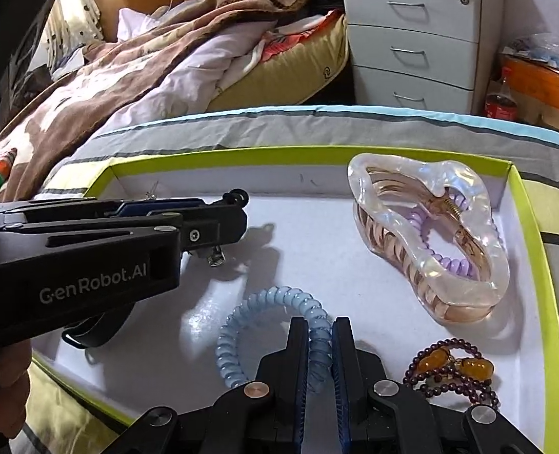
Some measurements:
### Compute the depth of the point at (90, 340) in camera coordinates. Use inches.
Approximately 5.5 inches.

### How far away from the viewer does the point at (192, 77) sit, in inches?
23.2 inches, roughly.

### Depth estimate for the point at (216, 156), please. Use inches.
About 7.5 inches from the camera.

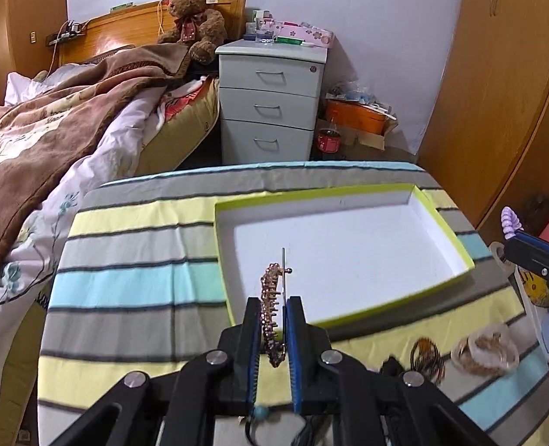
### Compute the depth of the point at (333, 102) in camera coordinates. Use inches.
Approximately 44.5 inches.

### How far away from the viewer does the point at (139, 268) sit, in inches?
9.9 inches, roughly.

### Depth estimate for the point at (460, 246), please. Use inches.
About 10.5 inches from the camera.

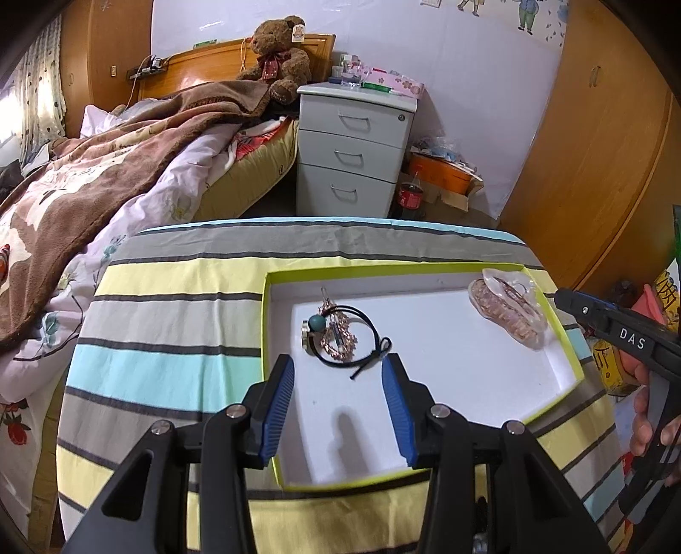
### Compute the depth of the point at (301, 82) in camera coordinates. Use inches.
Approximately 30.1 inches.

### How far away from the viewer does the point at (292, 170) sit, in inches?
37.9 inches, roughly.

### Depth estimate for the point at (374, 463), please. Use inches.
About 5.5 inches from the camera.

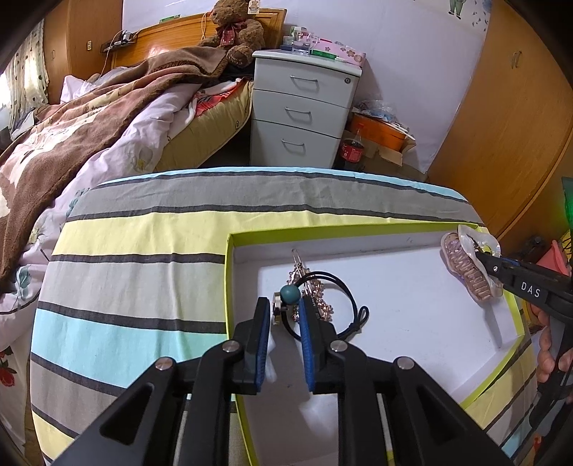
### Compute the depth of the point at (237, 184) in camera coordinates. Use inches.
Approximately 8.1 inches.

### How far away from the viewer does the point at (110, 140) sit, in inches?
13.6 inches, roughly.

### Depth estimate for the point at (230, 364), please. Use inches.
About 2.8 inches from the camera.

